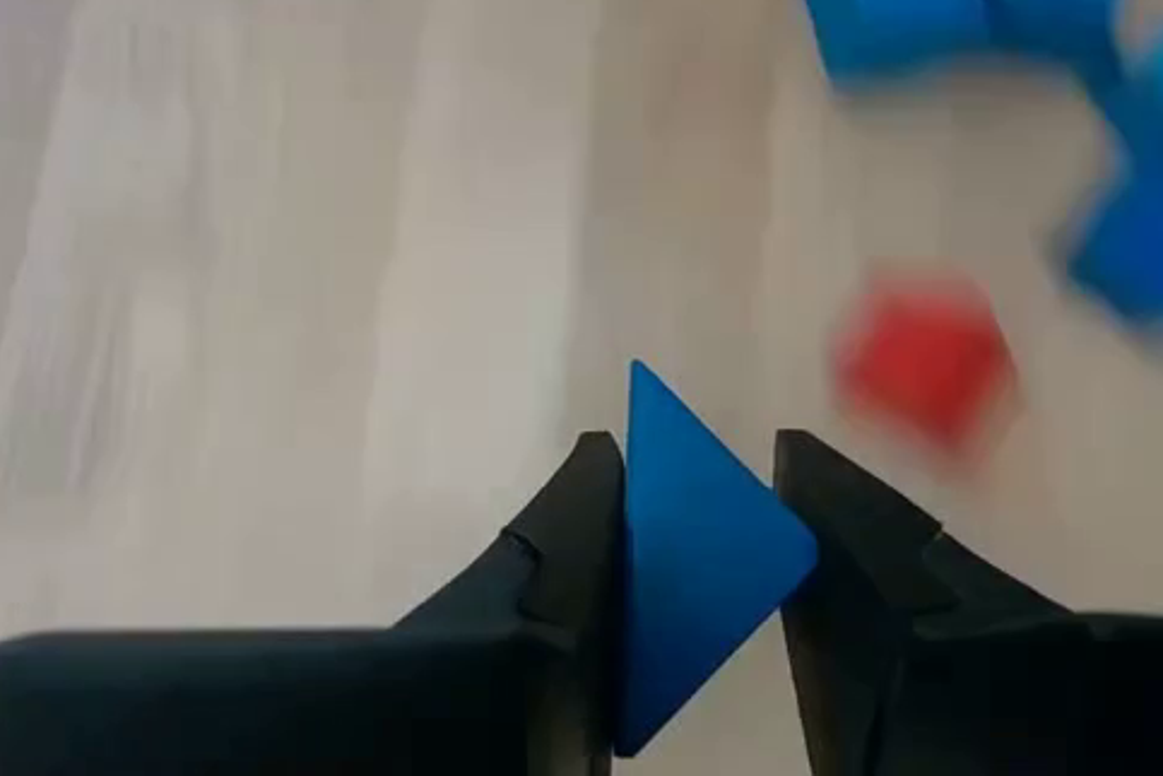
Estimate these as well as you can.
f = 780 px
Before the grasp: does the small red plastic block at (923, 365) fit within a 0.06 m grip aperture? Answer yes or no. Yes
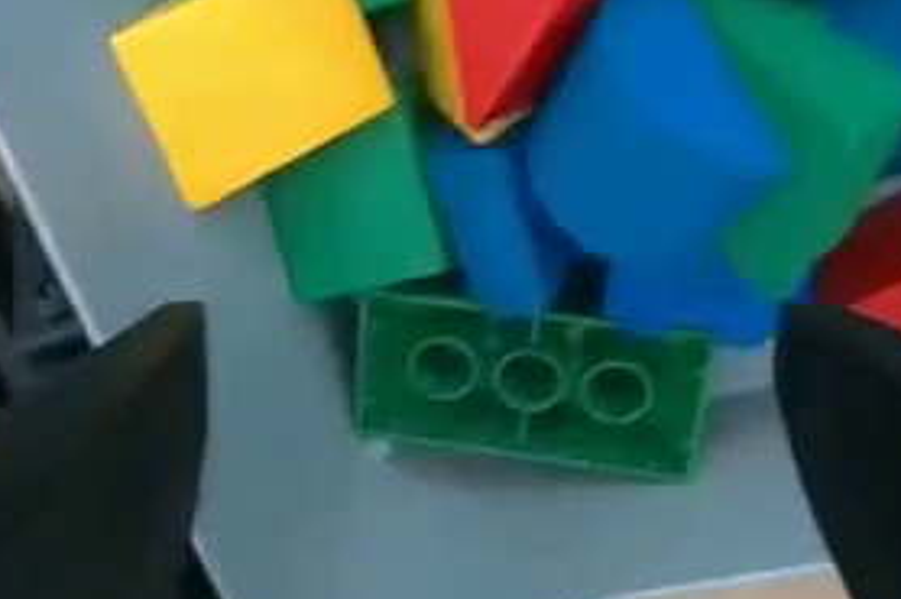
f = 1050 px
Before the grasp: does the blue block at (653, 147) fit within a 0.06 m grip aperture? Answer yes or no. Yes
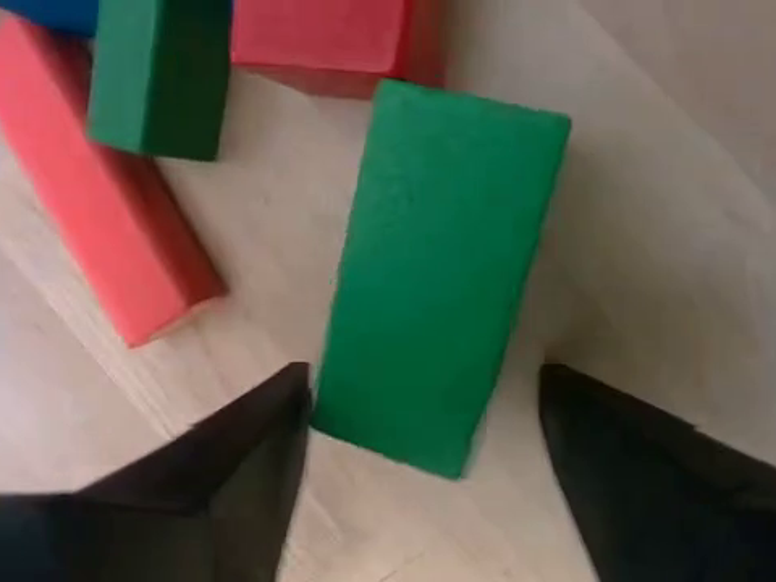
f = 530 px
Before the grasp: does the green block at (464, 152) fit within a 0.04 m grip aperture? Answer yes or no. Yes
